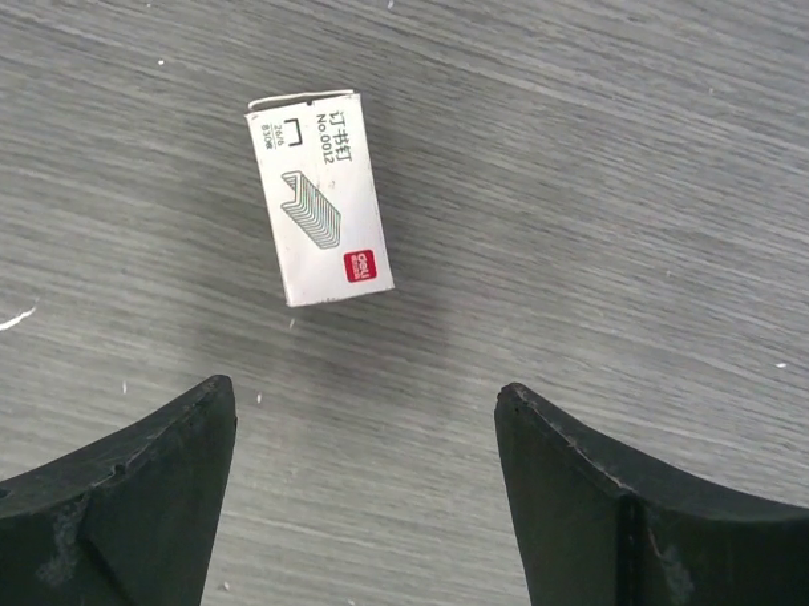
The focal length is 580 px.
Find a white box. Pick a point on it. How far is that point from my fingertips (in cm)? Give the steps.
Where the fingertips would meet: at (364, 396), depth ≈ 14.9 cm
White box: at (306, 125), depth ≈ 15.3 cm
Forward = object depth - fingertip depth = 15.3 - 14.9 = 0.4 cm
Right of the fingertips ≈ -1.6 cm
Down from the fingertips ≈ -7.1 cm
Straight-line distance = sqrt(forward^2 + right^2 + down^2) = sqrt(0.4^2 + (-1.6)^2 + (-7.1)^2) = 7.3 cm
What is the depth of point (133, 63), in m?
0.162
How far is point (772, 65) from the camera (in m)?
0.171
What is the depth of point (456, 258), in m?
0.179
